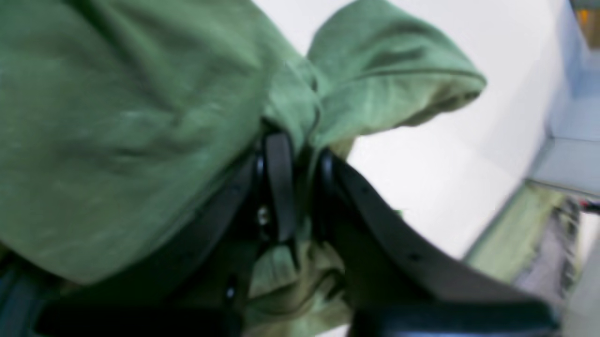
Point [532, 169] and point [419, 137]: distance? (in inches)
It comes to 12.4 in.
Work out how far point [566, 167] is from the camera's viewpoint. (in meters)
Around 0.423 m.
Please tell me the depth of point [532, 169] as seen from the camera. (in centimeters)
The depth is 45.8 cm.
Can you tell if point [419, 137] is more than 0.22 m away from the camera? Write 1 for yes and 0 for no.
1
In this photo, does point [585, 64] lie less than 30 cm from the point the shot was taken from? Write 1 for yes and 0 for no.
0
